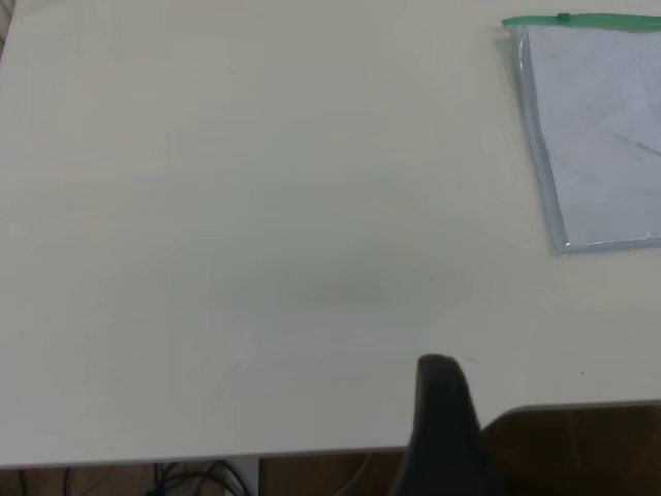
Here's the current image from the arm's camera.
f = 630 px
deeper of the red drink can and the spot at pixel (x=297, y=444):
Not visible
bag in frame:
True
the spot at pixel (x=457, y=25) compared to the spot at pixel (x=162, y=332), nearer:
The spot at pixel (x=162, y=332)
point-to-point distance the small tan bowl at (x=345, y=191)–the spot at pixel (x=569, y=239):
Not in the image
